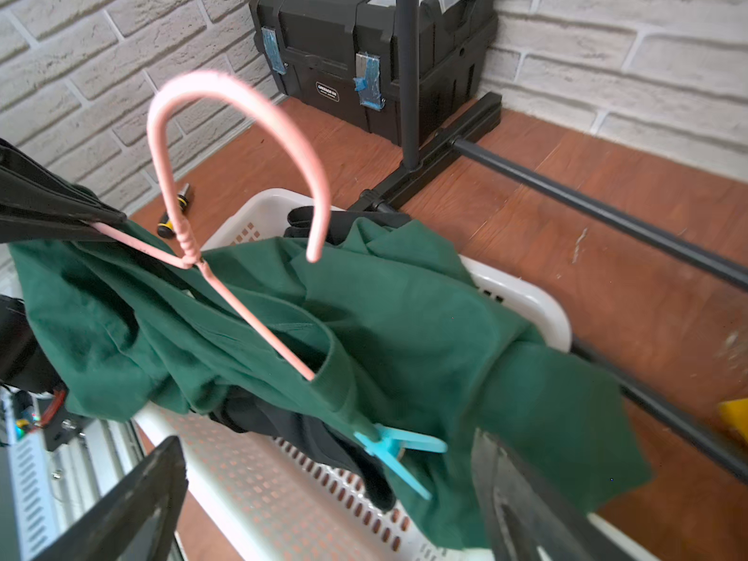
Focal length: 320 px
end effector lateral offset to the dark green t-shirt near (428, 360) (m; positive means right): 0.070
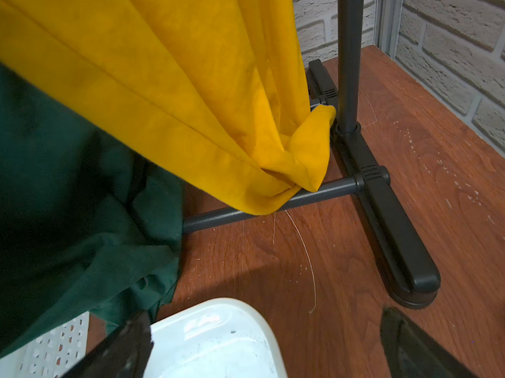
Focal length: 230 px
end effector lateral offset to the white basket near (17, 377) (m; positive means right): -0.188
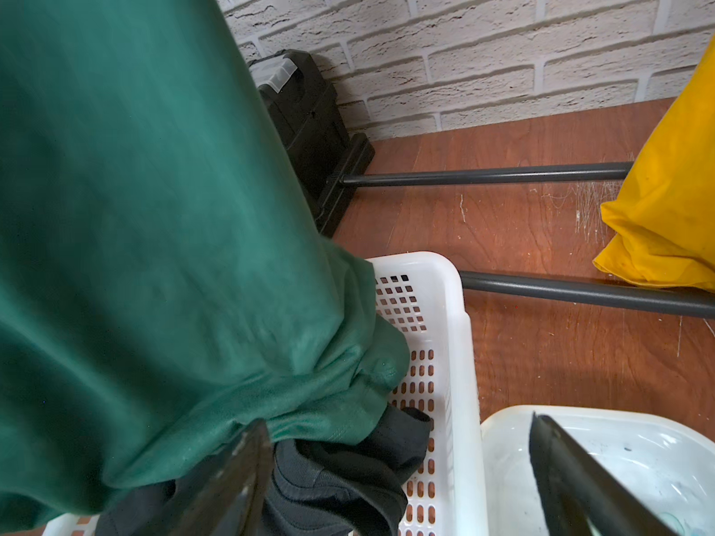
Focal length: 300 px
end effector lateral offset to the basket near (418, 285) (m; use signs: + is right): 0.013
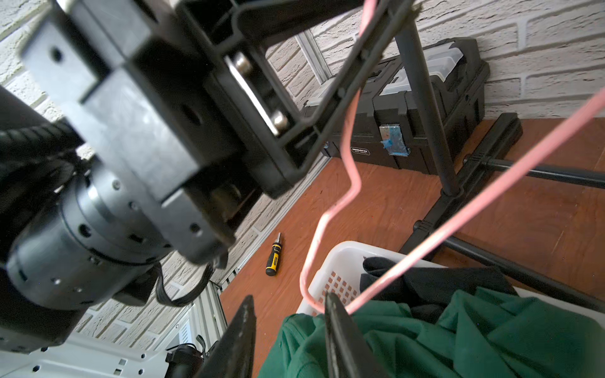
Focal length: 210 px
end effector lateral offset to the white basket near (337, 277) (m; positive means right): 0.072
